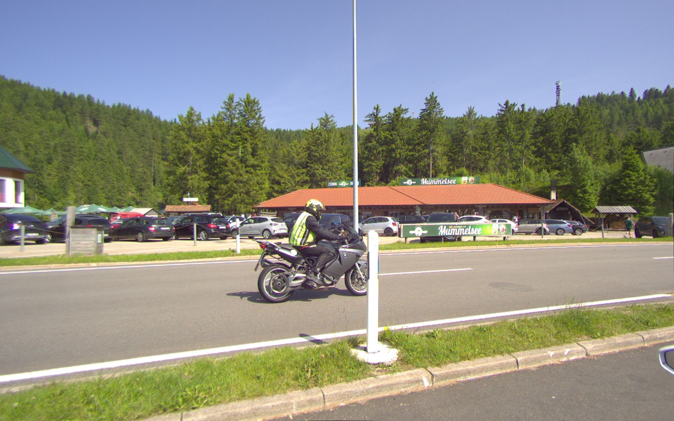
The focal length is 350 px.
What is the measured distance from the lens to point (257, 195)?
53.0m

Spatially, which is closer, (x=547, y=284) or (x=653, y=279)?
(x=547, y=284)

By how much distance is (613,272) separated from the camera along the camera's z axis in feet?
27.7

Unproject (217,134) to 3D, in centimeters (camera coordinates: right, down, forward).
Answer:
(-1917, -1183, 5447)

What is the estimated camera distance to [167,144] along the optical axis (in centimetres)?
5746

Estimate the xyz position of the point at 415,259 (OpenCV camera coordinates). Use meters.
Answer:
(2.22, 1.30, 10.15)

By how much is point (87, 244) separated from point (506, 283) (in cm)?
1113

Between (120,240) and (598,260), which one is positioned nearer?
(598,260)

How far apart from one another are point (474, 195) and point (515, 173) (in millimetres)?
16663

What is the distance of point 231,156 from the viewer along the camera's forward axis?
51.9 m

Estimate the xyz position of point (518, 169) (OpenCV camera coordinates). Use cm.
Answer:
(2916, -680, 5631)

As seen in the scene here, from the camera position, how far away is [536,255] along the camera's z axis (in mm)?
11390

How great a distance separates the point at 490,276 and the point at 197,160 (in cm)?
5635

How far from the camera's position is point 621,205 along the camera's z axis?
4205 centimetres

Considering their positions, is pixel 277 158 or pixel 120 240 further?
pixel 277 158

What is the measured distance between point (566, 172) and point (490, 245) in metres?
44.6

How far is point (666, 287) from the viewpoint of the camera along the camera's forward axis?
22.8 feet

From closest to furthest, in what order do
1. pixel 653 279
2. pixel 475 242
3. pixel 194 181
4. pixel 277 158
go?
pixel 653 279
pixel 475 242
pixel 194 181
pixel 277 158

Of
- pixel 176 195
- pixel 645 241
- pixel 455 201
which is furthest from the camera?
pixel 176 195

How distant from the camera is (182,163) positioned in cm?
5645

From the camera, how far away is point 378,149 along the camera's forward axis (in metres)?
78.4

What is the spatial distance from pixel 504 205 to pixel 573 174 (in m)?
12.4

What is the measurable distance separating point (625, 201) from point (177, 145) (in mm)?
64673
